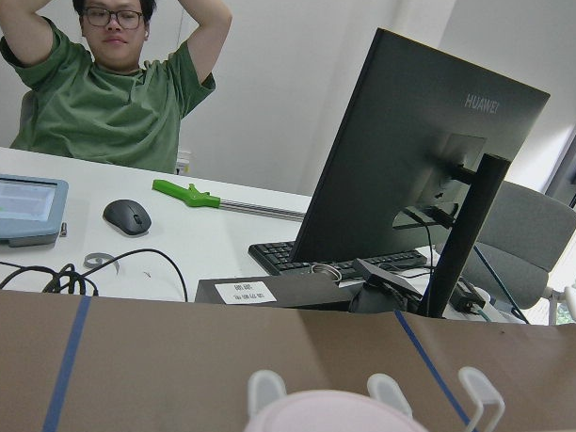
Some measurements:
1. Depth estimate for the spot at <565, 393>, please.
55.1 cm.
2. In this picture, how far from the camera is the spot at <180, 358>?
43.2 cm.
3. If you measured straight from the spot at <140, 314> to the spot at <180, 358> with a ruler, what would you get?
7.6 cm.
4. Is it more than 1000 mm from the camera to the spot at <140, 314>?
No.
